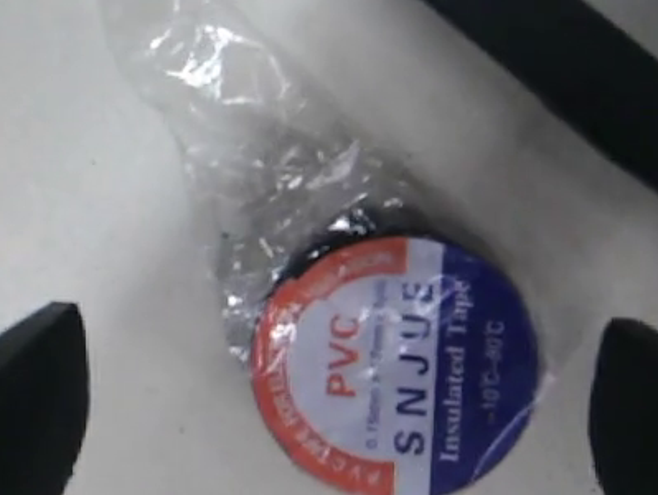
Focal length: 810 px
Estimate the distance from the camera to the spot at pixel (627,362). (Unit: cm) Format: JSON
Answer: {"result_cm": 10.4}
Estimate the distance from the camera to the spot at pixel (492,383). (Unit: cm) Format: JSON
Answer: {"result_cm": 13.8}
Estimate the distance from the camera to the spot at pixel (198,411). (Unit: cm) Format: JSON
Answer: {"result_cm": 15.6}
